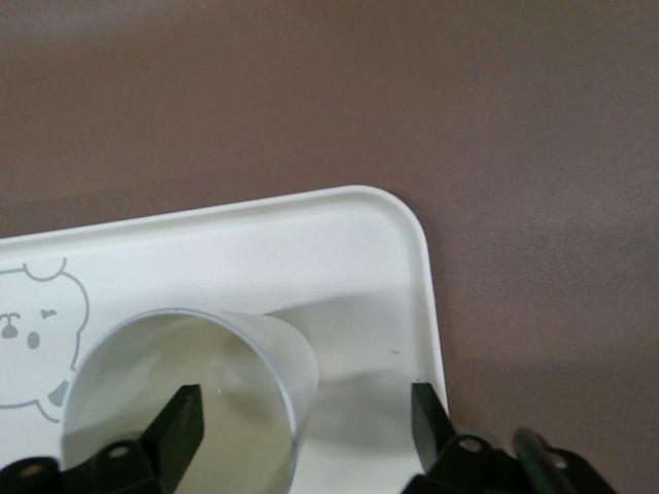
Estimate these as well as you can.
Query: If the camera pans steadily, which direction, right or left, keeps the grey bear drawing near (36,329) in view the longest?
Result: left
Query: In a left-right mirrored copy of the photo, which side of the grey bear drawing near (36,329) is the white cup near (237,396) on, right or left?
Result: left
